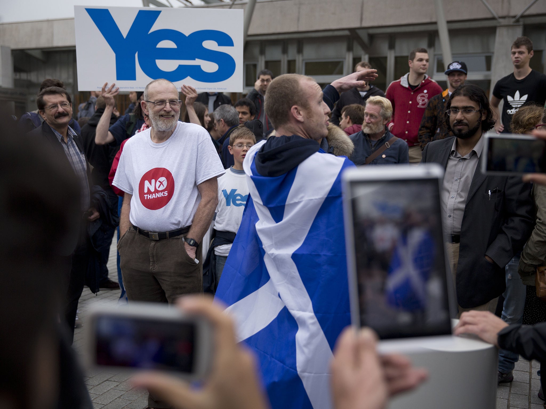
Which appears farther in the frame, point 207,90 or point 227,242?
point 207,90

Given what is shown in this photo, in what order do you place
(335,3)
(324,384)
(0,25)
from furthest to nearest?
1. (0,25)
2. (335,3)
3. (324,384)

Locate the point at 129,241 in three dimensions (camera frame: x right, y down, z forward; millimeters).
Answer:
(-1047, 270, 3666)

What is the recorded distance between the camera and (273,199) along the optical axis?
2.75 meters

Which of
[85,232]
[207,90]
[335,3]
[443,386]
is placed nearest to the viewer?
[443,386]

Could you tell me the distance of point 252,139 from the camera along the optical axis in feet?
15.6

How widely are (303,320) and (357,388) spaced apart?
1.71m

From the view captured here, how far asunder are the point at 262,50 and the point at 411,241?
14879mm

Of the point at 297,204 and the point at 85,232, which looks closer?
the point at 297,204

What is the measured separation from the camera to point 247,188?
4.47 meters

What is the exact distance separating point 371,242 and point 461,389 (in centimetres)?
89

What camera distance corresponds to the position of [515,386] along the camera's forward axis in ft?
13.1

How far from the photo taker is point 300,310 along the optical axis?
2.62m

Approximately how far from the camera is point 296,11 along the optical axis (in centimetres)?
1393

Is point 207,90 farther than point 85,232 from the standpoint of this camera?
Yes

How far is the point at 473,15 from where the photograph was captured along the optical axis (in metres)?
12.2

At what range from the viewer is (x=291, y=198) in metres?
2.68

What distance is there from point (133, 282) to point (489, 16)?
11.7 metres

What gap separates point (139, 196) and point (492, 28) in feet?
38.9

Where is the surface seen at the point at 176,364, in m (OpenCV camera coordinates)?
(-0.15, 0.25, 0.79)

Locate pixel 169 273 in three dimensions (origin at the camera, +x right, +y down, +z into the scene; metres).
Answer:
(-0.73, 0.49, 3.56)

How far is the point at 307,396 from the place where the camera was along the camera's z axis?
2529 mm

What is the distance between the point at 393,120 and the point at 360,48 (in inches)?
301
